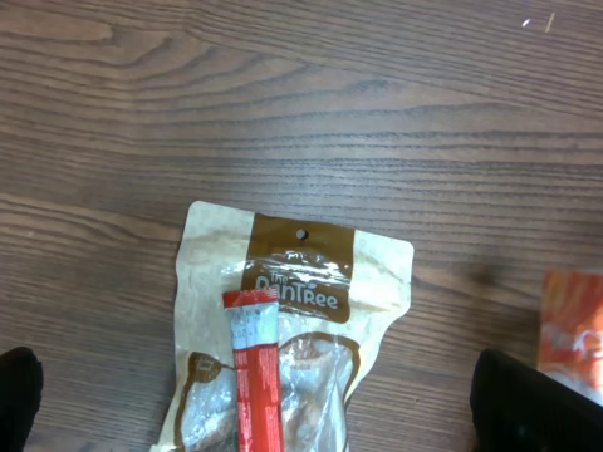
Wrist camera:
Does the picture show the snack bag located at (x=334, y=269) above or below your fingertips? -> above
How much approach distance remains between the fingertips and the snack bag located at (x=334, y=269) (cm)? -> 15.4 centimetres
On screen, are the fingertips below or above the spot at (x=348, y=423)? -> above
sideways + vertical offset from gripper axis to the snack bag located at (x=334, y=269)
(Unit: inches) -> 2.1 inches to the right, 2.7 inches down
